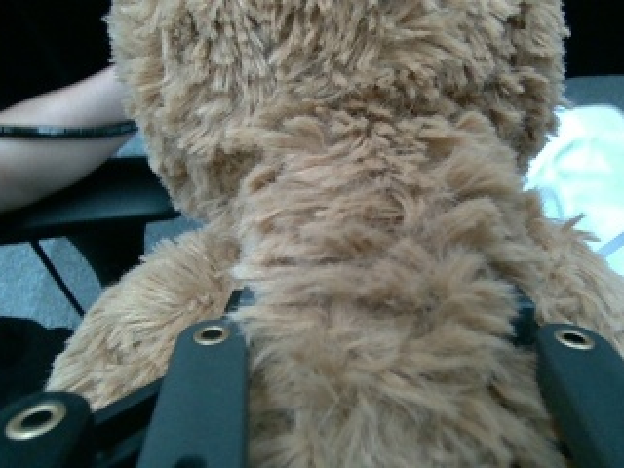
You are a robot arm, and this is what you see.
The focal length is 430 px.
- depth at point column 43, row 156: 41.3 centimetres
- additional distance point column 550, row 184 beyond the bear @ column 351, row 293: 43.2 centimetres
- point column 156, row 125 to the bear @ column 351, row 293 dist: 6.6 centimetres
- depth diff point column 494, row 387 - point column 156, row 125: -3.6 centimetres
